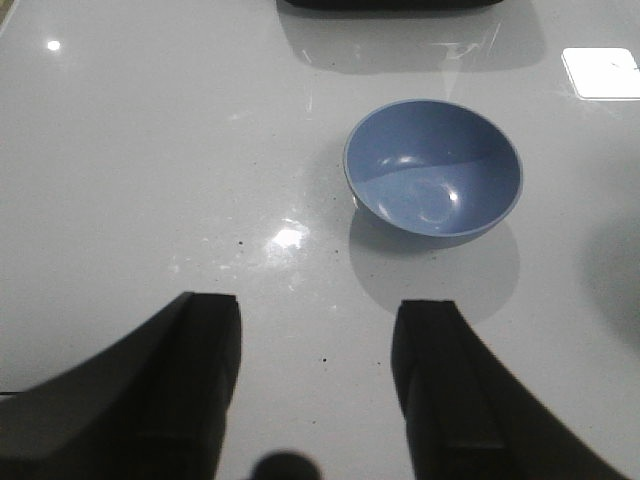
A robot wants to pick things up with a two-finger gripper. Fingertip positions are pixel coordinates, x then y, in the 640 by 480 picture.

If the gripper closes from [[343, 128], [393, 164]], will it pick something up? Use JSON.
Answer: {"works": true}

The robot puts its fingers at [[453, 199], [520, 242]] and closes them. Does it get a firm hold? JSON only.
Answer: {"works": true}

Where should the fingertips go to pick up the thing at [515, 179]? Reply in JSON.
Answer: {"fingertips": [[457, 196], [513, 231]]}

